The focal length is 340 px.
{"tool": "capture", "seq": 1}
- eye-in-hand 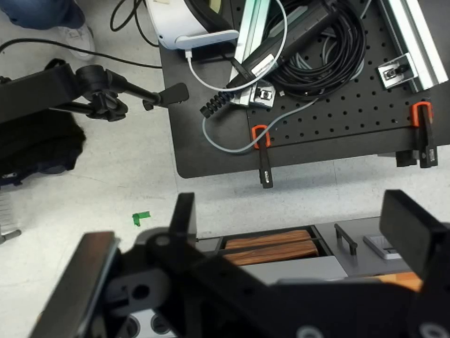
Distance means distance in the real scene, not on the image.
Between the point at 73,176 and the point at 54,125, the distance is 301 mm.
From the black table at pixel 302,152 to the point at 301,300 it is 531 mm.
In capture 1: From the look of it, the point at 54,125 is 1216 mm from the camera.
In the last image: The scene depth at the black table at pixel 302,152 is 597 mm.
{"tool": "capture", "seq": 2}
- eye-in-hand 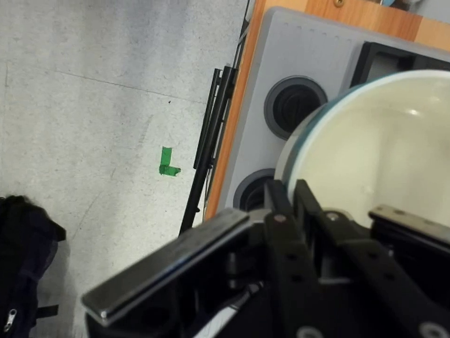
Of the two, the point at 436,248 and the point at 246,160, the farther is the point at 246,160.
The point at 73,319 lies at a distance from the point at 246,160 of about 1018 mm.
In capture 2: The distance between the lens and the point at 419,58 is 242 mm.
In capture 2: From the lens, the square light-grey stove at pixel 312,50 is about 253 mm away.
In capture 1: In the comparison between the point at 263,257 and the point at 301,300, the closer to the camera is the point at 301,300.
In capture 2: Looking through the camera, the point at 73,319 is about 1052 mm away.
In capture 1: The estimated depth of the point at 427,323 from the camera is 73 mm.
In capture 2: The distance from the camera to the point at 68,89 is 870 mm.
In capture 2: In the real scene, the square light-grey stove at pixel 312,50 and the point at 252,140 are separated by 81 mm, point to point.
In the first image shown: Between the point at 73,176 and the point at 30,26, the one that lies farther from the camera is the point at 73,176.
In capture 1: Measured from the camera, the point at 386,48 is 554 mm away.
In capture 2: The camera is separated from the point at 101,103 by 879 mm.
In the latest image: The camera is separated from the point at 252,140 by 271 mm.
